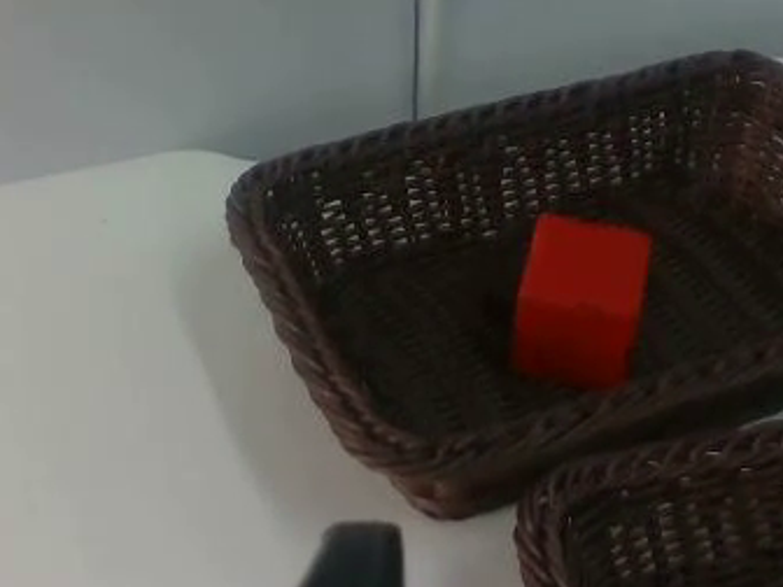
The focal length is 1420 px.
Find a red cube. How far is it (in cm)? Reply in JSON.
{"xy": [581, 292], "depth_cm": 56.6}
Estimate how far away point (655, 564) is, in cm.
51.8
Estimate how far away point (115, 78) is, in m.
0.693
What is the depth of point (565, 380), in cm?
58.8
